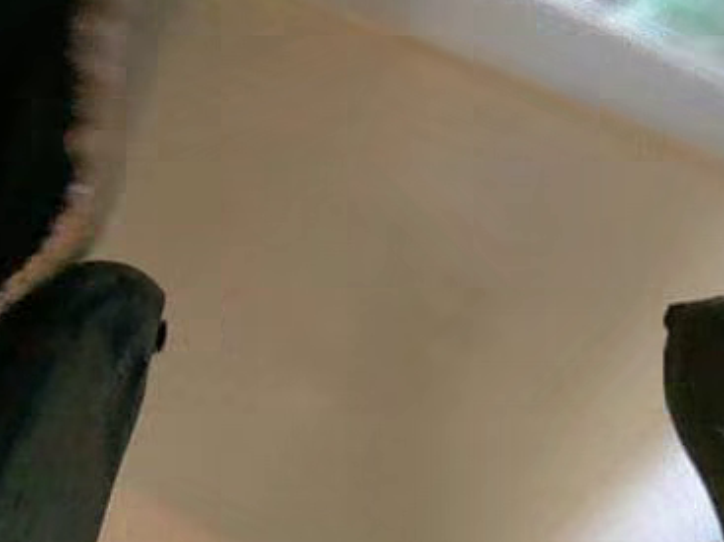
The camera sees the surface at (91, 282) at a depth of 81 millimeters.
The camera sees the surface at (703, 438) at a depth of 93 millimeters.
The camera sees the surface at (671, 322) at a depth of 100 millimeters.
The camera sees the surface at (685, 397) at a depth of 96 millimeters.
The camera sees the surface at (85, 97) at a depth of 72 millimeters.
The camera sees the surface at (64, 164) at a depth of 74 millimeters.
